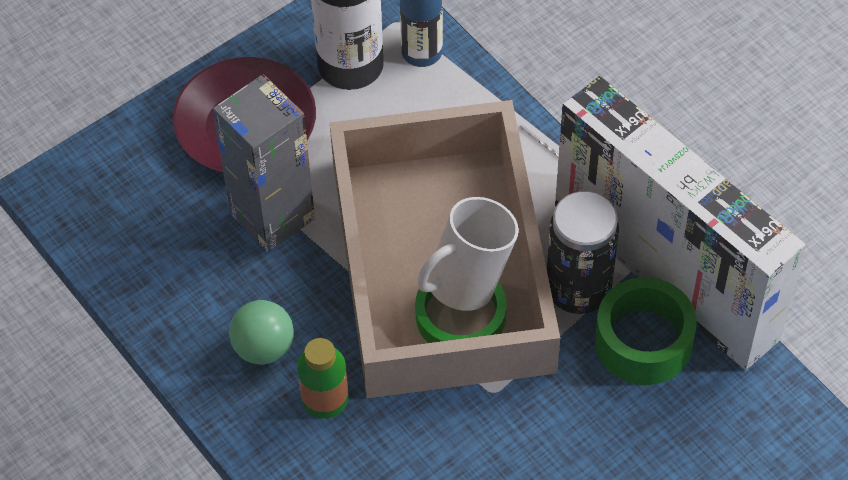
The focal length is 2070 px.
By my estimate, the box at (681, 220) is 6.8 feet from the camera.
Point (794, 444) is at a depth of 6.9 feet.
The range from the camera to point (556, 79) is 10.9 feet.
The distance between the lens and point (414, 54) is 7.7 feet.
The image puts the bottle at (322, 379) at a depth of 6.8 feet.
